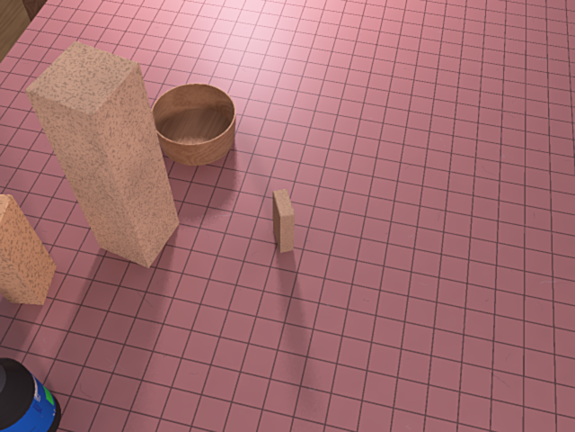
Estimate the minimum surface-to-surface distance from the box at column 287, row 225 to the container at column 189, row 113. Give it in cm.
10.0
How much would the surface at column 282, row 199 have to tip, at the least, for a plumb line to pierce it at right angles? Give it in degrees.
0
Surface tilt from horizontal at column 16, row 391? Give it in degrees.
61
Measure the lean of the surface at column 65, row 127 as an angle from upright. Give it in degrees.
0
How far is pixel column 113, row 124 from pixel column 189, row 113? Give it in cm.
25.0
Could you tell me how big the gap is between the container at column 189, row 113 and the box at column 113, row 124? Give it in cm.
6.2
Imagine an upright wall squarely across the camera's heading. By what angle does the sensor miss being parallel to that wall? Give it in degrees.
56
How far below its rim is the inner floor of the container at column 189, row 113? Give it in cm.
3.3
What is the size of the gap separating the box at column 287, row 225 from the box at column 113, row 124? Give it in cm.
9.1
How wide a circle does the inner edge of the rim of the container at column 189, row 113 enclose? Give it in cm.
8.5
